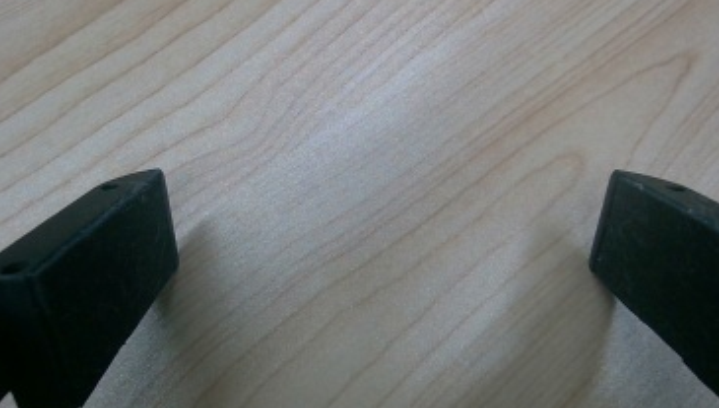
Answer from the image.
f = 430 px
Tell me the distance from the camera to point (x=424, y=8).
A. 24.2 centimetres
B. 95.0 centimetres
C. 48.0 centimetres
D. 12.2 centimetres
Answer: D
Estimate how far from the lens point (x=249, y=176) is.
A. 20.1 centimetres
B. 10.1 centimetres
C. 5.1 centimetres
Answer: B
Please estimate how far point (x=101, y=22) lies from point (x=664, y=257).
A. 14.5 centimetres
B. 57.7 centimetres
C. 28.9 centimetres
Answer: A
Which is the closer of the two, point (x=686, y=75) or point (x=664, y=257)?
A. point (x=686, y=75)
B. point (x=664, y=257)
Answer: B
If you measured from the camera, would point (x=97, y=363) or point (x=264, y=87) be closer?
A. point (x=264, y=87)
B. point (x=97, y=363)
Answer: B
Could you work out the distance between point (x=249, y=176) and point (x=264, y=87)?
A. 2.6 centimetres
B. 5.0 centimetres
Answer: A
